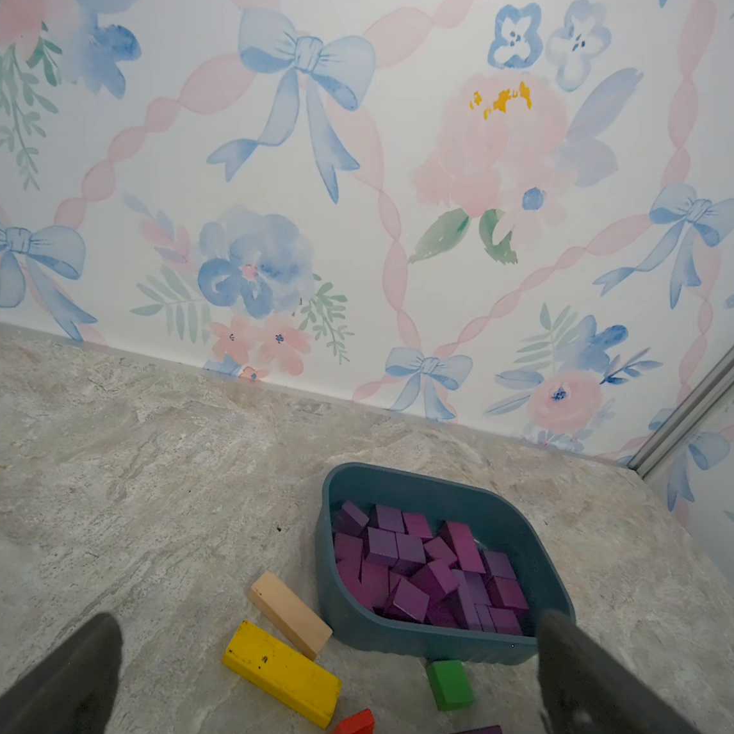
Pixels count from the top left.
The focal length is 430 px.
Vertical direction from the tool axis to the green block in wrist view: down
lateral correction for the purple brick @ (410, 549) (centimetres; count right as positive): +7.9
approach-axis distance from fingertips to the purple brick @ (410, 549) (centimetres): 25.3
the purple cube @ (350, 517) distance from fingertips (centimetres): 35.4
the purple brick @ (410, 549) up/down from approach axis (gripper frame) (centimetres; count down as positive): +24.7
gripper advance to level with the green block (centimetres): 15.6
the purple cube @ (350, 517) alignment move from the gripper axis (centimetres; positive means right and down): (+1.9, +22.5)
